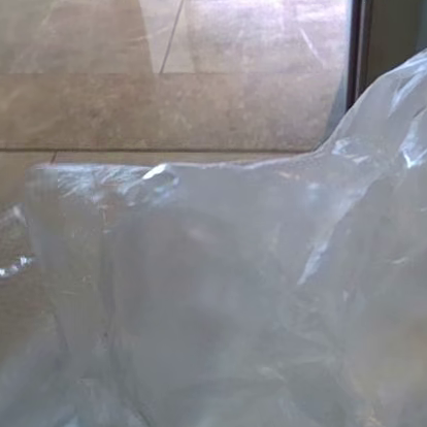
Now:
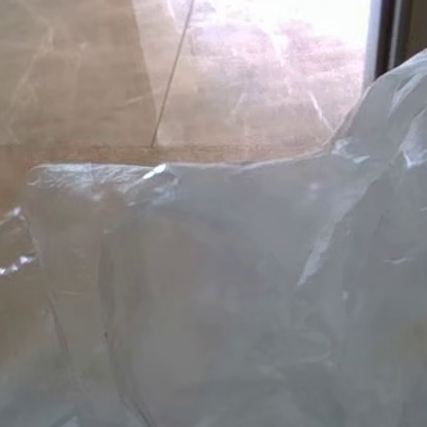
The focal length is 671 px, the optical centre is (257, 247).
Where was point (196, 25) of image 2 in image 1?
out of view
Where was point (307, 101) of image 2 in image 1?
[299, 36]
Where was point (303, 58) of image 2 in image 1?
[295, 2]
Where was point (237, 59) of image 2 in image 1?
[235, 3]
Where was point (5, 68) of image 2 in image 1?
[27, 13]
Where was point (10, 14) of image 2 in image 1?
out of view
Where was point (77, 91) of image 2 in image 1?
[93, 30]
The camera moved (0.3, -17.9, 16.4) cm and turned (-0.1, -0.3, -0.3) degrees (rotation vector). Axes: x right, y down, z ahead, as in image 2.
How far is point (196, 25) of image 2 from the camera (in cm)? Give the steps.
Match in image 1: out of view, so can't triangulate
Depth ≈ 150.9 cm
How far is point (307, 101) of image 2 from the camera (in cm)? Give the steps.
Match in image 1: (299, 36)
Lens distortion: small
With the camera's turn undone = (299, 36) rotated by (0.1, 0.3, 0.3) degrees = (304, 35)
Disparity in y = 35 − 101 = -66 px
Pixels from centre = 35 − 247 = -212 px
Depth = (focal length × move down − pixels from centre × move ahead) / disparity = (671 × (-17.9) − (-212) × 16.4) / (-66) = (-12010.9 − (-3476.8)) / (-66) = -8534.1 / (-66) = 129.3 cm
